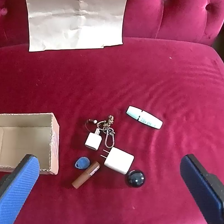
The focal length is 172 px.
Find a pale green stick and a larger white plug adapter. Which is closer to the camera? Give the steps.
Pale green stick: pixel (144, 116), depth ≈ 39.6 cm
Larger white plug adapter: pixel (119, 159), depth ≈ 34.3 cm
Depths: 34.3 < 39.6
Closer to the camera: larger white plug adapter
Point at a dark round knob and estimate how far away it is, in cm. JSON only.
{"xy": [135, 178], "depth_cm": 31.6}
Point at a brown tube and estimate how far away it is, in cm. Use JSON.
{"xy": [85, 175], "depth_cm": 33.6}
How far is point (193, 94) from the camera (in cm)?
45.8
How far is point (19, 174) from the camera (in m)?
0.08
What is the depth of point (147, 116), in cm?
39.5
